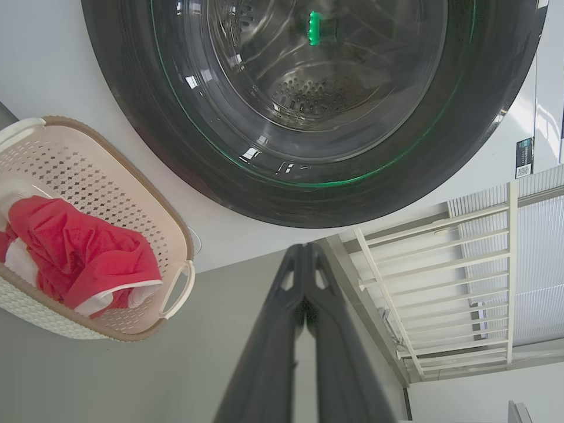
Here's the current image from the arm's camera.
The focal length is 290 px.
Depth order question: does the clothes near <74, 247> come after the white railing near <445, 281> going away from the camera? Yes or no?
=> no
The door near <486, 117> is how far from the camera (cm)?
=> approximately 32.0 centimetres
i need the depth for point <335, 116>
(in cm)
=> approximately 42.4 centimetres
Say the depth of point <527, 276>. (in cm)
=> approximately 155.9 centimetres
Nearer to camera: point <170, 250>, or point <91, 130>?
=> point <91, 130>
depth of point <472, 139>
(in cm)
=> approximately 33.7 centimetres
